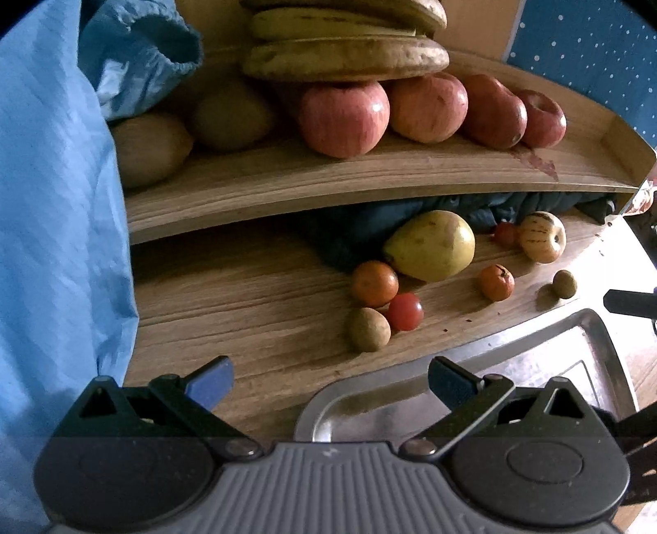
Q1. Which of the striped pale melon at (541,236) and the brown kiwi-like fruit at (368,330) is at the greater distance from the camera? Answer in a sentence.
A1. Given the striped pale melon at (541,236) and the brown kiwi-like fruit at (368,330), the farther one from the lens is the striped pale melon.

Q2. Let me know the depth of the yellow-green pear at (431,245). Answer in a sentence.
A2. In camera coordinates, the yellow-green pear at (431,245) has a depth of 192 mm.

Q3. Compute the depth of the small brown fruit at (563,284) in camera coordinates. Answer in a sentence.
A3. Seen from the camera, the small brown fruit at (563,284) lies at a depth of 218 mm.

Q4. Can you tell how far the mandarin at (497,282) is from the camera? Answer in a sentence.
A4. The mandarin at (497,282) lies at roughly 210 mm from the camera.

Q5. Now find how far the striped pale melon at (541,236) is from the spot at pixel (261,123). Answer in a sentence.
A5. distance from the spot at pixel (261,123) to the striped pale melon at (541,236) is roughly 244 mm

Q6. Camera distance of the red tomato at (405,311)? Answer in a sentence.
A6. Looking through the camera, the red tomato at (405,311) is about 195 mm away.

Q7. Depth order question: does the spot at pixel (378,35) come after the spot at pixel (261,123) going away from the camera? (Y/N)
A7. N.

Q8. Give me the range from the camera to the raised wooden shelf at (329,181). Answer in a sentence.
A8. The depth at the raised wooden shelf at (329,181) is 183 mm.

